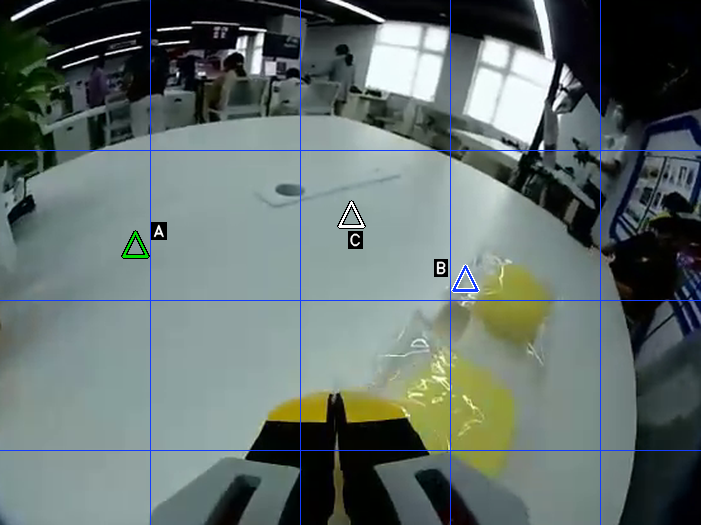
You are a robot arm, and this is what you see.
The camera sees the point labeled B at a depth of 28.8 centimetres.
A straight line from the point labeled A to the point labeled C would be 26.5 centimetres long.
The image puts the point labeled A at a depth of 21.9 centimetres.
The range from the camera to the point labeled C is 34.5 centimetres.
